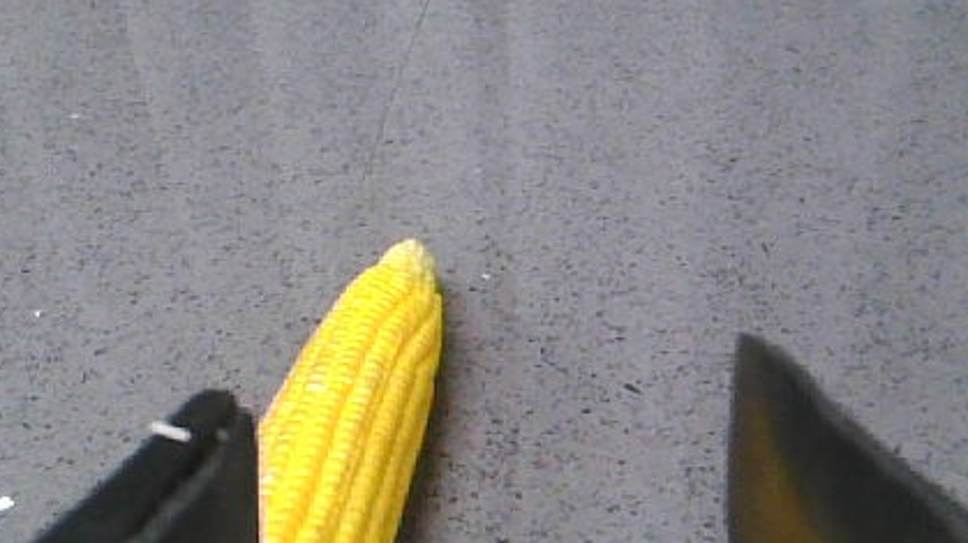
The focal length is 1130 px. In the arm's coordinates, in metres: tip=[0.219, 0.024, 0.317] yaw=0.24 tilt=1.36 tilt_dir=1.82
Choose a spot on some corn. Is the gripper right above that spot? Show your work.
Corn: at (350, 412)
Spot straight below the gripper: below the image
Offset right in the image ≈ -0.053 m
Offset up in the image ≈ 0.161 m
Image right, in the arm's axes = (cos(yaw), sin(yaw)) = (cos(0.24), sin(0.24)) = (0.971, 0.238)
Image up, in the arm's axes = (-sin(yaw), cos(yaw)) = (-0.238, 0.971)
Move = offset right · image right + offset up · image up = -0.053 · (0.971, 0.238) + 0.161 · (-0.238, 0.971) = (-0.090, 0.144) m
Target = tip + move = (0.219, 0.024) + (-0.090, 0.144) = (0.129, 0.168) m
Distance to move = √((-0.090)² + 0.144²) = 0.170 m
Lined up (within 0.02 m)? 0.170 ≥ 0.02, so no
